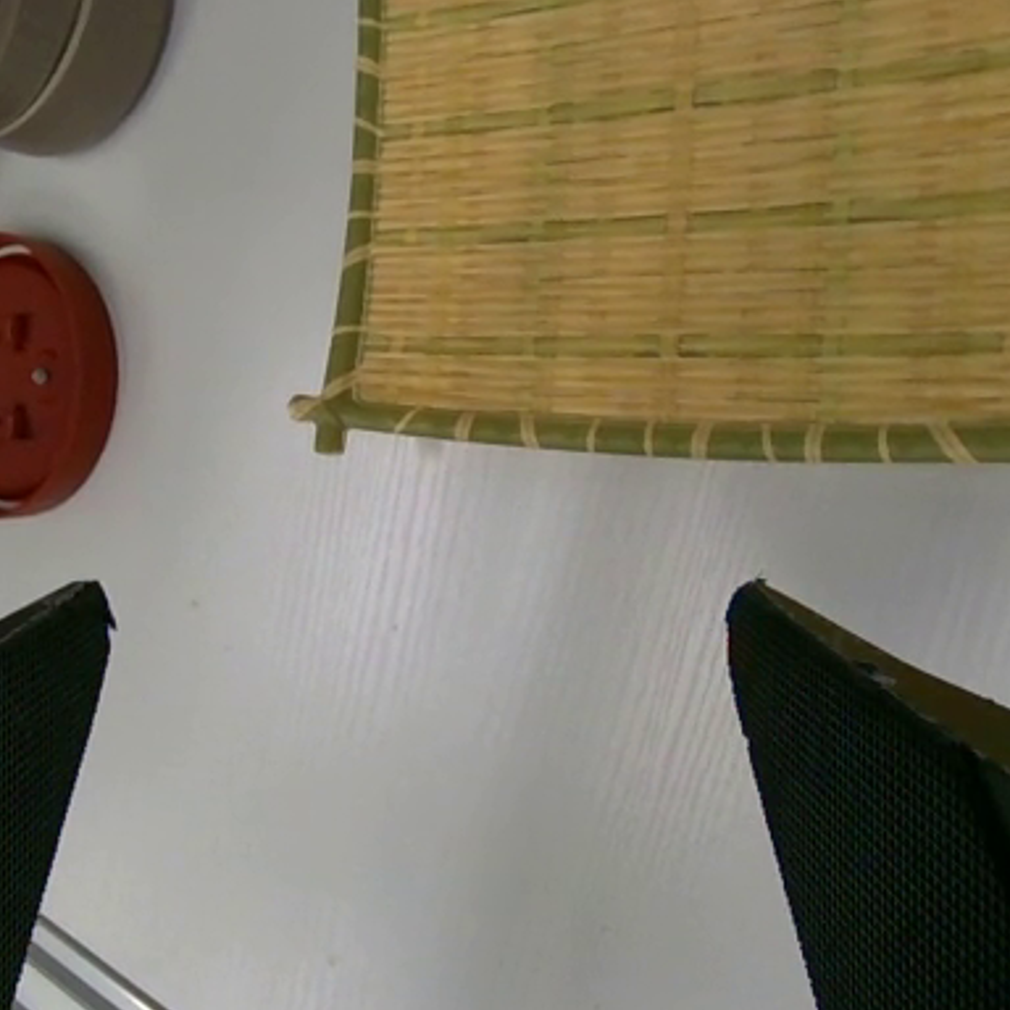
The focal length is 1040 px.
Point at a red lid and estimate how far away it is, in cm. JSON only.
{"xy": [6, 353], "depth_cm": 42.9}
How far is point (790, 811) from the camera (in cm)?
12.7
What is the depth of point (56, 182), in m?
0.419
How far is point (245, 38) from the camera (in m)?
0.366
